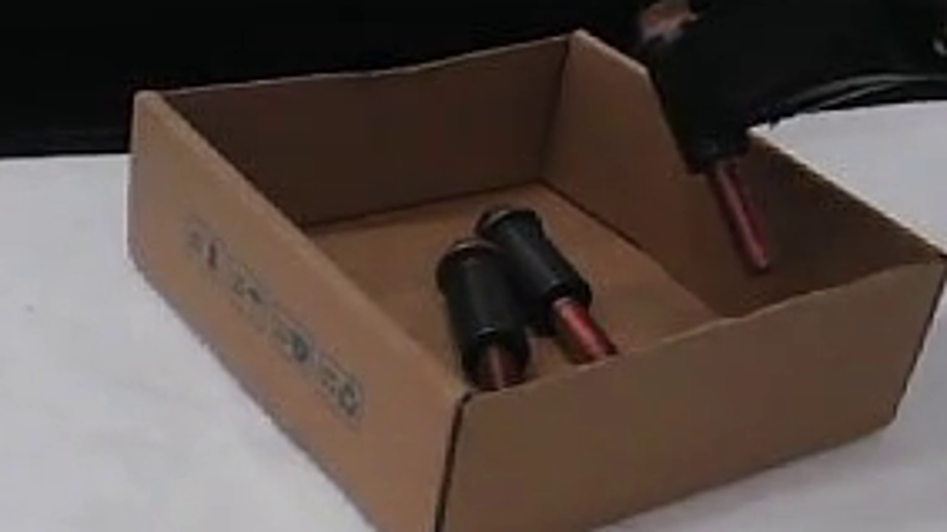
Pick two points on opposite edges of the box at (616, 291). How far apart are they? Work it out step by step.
Real size ≈ 17.4 cm
Edge pixels: (212, 347), (935, 247)
Size in the image = √((935 - 212)² + (347 - 247)²) = 730 px
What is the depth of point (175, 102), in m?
0.417
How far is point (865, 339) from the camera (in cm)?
39.0
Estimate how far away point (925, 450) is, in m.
0.416
